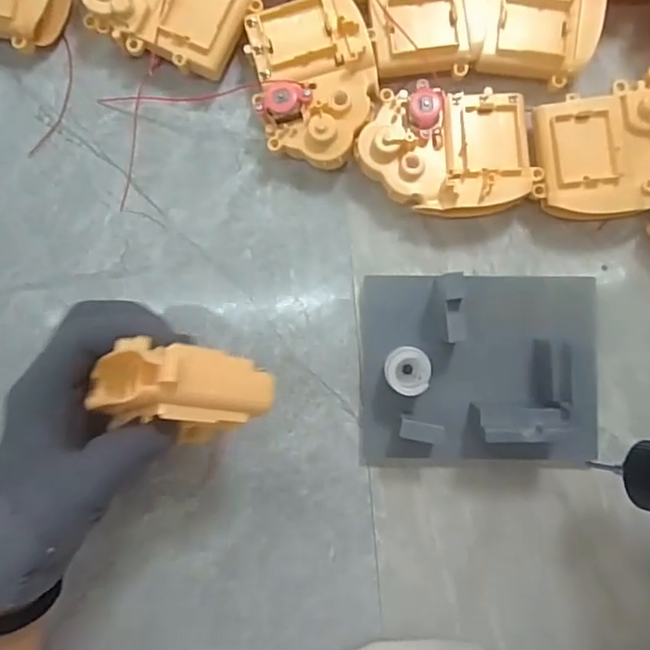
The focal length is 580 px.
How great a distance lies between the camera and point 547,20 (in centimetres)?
31.7

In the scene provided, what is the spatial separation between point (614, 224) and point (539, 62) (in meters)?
0.107

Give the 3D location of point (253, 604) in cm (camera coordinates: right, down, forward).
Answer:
(-4.1, 16.3, 35.4)

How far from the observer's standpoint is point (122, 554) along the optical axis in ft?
1.173

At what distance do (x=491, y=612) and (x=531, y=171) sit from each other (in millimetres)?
258

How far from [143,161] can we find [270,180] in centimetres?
8.1

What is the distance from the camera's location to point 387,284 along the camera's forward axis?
1.124ft

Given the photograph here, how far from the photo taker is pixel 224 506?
1.179ft

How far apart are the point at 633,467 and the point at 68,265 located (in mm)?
335

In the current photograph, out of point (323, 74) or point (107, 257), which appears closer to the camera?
point (323, 74)

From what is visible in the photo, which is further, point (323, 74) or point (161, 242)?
point (161, 242)

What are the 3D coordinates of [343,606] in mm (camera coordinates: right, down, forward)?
(12, 166, 355)

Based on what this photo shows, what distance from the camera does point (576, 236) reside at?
13.62 inches

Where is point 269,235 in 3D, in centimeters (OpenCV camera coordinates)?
(-3.4, -5.6, 35.7)

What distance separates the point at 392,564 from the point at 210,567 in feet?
0.356

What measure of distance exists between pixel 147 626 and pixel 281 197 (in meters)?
0.268

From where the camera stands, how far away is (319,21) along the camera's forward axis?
326 mm

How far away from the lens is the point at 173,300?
0.359 m

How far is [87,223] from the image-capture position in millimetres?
363

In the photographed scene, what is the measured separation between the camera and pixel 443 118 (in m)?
0.321
